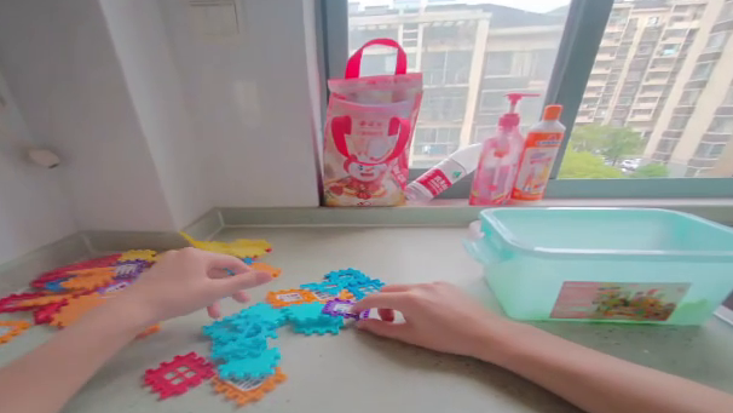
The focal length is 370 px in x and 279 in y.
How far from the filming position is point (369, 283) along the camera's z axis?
0.49 metres

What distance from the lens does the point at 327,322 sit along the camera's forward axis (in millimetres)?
383

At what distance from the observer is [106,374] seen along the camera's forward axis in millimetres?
290

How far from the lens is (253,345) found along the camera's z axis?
1.079 ft

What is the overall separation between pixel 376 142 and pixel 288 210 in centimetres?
25.3

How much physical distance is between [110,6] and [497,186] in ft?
2.21

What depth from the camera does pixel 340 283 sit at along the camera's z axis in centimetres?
47.9

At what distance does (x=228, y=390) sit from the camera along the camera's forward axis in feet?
0.91

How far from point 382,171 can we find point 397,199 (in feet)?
0.32

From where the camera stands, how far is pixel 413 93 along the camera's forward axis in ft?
2.32

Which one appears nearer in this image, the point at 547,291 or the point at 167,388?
the point at 167,388

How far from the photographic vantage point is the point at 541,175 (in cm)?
76.1

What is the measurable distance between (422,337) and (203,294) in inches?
8.48

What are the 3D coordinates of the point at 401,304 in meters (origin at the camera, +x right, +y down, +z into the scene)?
(0.033, 0.123, 0.343)

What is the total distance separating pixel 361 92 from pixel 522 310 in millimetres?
540

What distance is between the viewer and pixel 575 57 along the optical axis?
76.9 cm

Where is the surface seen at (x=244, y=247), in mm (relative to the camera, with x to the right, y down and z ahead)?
(-203, 88, 596)

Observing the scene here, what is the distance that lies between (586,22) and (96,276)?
93.8cm

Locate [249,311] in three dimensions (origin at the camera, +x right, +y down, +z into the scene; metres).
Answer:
(-0.133, 0.156, 0.393)
